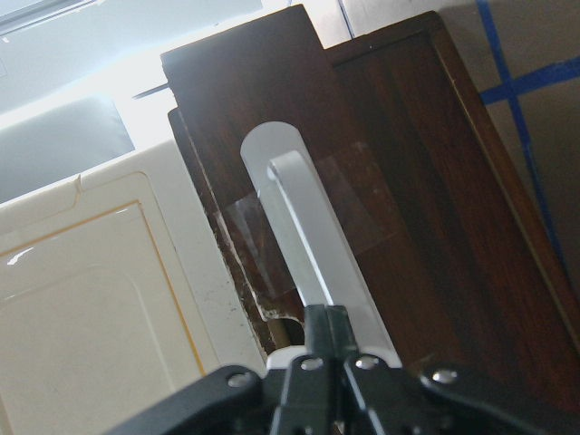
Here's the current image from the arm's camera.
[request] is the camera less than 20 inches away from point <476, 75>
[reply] yes
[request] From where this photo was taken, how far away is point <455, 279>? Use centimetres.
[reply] 28.0 centimetres or so.
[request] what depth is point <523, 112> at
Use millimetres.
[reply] 258 millimetres, roughly.
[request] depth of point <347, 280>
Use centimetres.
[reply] Close to 15.8 centimetres.
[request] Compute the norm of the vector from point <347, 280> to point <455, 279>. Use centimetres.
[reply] It's about 15.0 centimetres.
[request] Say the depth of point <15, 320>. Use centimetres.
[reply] Close to 28.2 centimetres.
